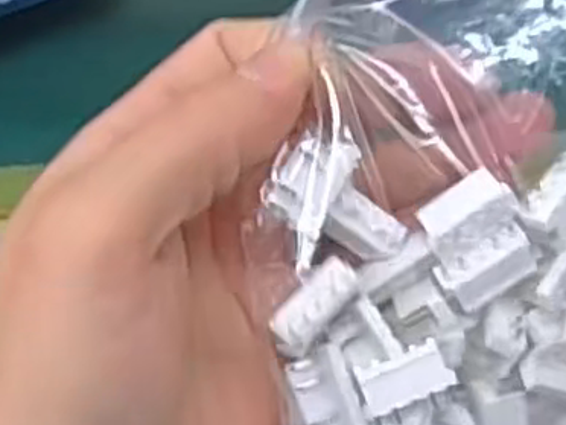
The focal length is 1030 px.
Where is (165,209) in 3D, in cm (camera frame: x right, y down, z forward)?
(-2.1, -0.1, 18.3)

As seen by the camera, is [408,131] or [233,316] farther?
[233,316]

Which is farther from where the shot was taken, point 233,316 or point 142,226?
point 233,316

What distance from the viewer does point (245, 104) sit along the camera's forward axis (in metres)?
0.192

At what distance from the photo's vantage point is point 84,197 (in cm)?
17.9

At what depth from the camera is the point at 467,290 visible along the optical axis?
0.669 feet

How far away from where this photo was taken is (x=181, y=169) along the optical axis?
0.184 m

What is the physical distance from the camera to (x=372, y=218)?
0.208 m

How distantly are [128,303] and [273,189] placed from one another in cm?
3.9

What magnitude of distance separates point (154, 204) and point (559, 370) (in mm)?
91

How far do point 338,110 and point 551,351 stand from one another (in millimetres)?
66

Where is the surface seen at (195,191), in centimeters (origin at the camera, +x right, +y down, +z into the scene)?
(-1.6, -0.4, 18.7)

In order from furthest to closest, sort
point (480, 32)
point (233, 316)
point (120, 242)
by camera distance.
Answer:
point (233, 316) > point (480, 32) > point (120, 242)

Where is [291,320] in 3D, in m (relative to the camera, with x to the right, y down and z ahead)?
(0.002, 0.021, 0.204)

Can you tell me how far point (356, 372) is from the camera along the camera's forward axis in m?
0.207

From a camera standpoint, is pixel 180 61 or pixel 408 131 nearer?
pixel 408 131

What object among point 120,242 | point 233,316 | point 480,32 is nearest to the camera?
point 120,242

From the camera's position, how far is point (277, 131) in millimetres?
198

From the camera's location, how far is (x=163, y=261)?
7.46 inches

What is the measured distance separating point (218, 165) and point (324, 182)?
22mm

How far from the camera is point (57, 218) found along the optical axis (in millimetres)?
178

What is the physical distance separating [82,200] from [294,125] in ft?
0.148

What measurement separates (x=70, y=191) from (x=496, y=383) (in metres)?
0.094
